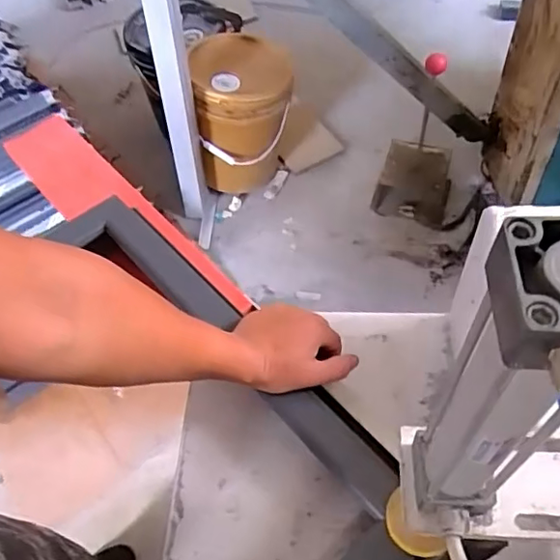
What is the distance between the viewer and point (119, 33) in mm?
2435

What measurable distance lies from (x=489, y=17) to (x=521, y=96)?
3.979ft

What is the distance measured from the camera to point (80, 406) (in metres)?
1.453

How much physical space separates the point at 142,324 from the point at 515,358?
265 millimetres

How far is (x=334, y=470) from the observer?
1.712 ft

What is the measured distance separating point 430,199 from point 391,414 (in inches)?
43.56

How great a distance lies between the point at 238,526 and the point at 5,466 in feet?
3.529

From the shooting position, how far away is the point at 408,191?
162.8 centimetres

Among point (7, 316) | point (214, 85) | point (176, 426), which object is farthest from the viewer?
point (214, 85)

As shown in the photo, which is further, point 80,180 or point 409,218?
point 409,218

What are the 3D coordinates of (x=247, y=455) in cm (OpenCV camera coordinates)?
(-3.4, 18.4, 60.7)

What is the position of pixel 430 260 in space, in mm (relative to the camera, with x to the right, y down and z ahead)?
(426, -57, 1616)

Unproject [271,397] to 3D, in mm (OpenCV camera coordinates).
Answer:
(-8, 115, 566)

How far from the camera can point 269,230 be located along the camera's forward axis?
1.760 meters

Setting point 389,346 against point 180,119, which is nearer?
point 389,346

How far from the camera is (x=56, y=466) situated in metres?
1.404

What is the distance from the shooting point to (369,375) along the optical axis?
0.652 meters

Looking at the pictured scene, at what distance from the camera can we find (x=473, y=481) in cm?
34.8

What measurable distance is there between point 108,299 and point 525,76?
52.43 inches

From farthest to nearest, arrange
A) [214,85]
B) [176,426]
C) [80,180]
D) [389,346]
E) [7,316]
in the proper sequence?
[214,85] → [176,426] → [80,180] → [389,346] → [7,316]

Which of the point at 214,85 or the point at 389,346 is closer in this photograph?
the point at 389,346

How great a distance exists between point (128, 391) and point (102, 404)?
75mm

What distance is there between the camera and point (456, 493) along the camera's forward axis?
1.144 ft
